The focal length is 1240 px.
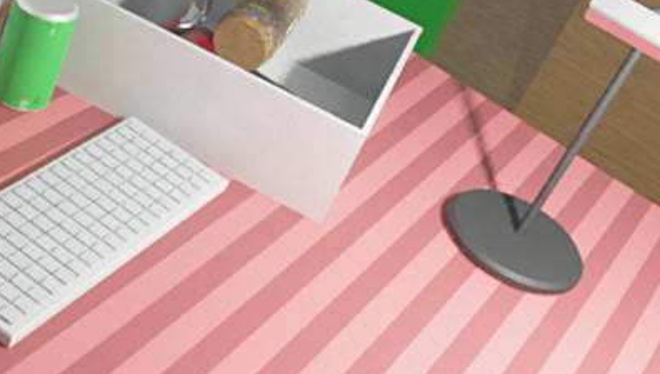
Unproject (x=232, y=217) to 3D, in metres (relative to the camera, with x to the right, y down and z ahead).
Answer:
(-0.100, 0.032, 1.275)

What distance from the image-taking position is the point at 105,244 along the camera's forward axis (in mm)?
1135

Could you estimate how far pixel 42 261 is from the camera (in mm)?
1083

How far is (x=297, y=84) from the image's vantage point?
1.54 m

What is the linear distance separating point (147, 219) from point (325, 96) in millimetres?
418

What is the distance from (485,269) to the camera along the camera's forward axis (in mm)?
1376

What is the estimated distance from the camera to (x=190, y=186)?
49.55 inches

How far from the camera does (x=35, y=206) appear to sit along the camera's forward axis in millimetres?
1136

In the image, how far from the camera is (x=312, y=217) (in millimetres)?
1329

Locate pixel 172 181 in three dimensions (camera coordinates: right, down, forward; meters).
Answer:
(-0.160, -0.006, 1.253)

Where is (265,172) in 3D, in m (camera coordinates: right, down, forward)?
(-0.068, -0.015, 1.317)

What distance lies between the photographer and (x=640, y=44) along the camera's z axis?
107.8 centimetres

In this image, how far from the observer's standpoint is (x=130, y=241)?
1.16m
